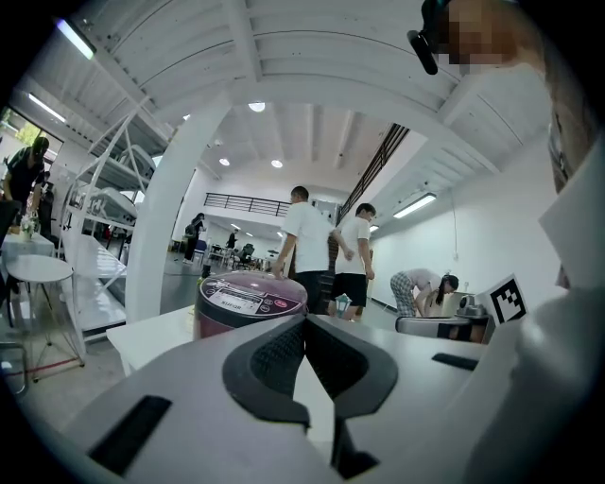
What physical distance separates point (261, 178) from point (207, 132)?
677.7 centimetres

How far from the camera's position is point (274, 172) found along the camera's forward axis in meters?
7.247

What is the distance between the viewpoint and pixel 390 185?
2192mm

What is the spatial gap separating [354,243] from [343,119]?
18.930ft

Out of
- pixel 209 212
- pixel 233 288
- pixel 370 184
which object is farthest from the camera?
pixel 209 212

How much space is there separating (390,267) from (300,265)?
12.345ft

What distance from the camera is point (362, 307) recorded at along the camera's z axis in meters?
2.531

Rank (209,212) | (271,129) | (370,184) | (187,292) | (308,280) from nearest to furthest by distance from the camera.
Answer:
(308,280) → (187,292) → (370,184) → (271,129) → (209,212)

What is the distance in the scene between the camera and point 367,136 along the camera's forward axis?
4838mm

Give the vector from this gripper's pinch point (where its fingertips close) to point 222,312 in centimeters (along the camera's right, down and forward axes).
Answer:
(-13.4, 5.5, 8.9)

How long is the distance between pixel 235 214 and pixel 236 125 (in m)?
4.232

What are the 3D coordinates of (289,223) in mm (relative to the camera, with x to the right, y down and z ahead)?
(-99, -173, 1171)

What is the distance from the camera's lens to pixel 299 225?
1.173 metres

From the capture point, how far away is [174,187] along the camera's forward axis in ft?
3.082

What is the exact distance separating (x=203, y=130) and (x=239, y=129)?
5905mm

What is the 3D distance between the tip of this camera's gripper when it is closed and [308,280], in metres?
1.023

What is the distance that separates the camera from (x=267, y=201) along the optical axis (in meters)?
7.123

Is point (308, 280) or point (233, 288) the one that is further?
point (308, 280)

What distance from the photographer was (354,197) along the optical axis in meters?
4.870

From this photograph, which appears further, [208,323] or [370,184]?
[370,184]

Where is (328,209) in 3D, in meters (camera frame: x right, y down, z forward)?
(1.526, -2.001, 7.937)

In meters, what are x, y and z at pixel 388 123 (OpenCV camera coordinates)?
(3.225, -4.536, 3.913)

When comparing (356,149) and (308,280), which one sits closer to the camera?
(308,280)

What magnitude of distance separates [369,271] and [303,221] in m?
0.930

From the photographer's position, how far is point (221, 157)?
6.540 meters

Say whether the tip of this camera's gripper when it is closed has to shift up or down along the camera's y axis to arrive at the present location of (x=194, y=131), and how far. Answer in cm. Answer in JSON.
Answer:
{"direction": "up", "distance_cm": 109.1}

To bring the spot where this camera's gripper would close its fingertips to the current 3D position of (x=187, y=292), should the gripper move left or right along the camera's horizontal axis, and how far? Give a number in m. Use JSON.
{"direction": "left", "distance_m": 1.851}
